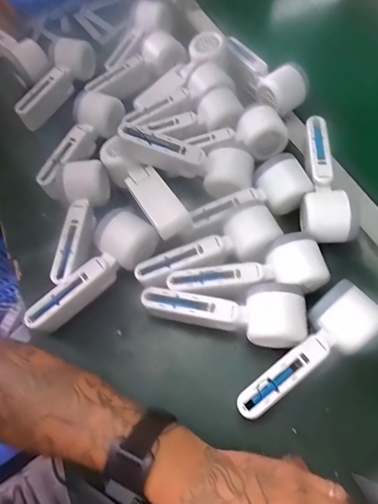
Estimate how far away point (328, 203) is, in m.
0.40
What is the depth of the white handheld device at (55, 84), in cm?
54.5
